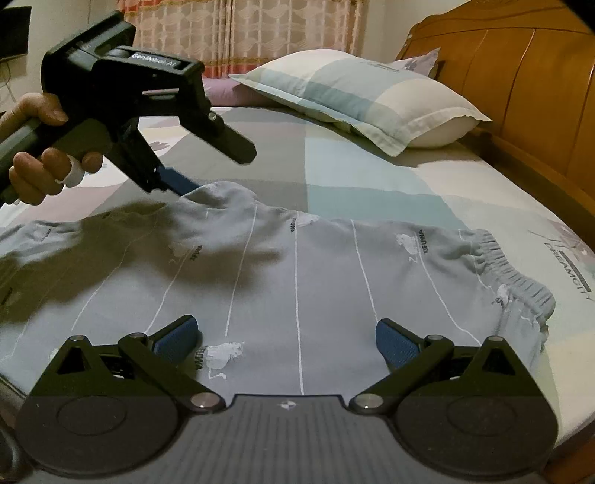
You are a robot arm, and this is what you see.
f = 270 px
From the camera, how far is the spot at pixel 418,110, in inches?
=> 16.5 in
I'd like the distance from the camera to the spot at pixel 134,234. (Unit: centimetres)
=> 21.0 cm
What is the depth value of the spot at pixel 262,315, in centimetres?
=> 15.6 cm
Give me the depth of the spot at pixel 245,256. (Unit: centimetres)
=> 19.6 cm
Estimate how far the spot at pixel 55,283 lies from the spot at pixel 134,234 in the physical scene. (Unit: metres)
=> 0.082 m
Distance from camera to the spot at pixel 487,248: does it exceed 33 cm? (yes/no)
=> no
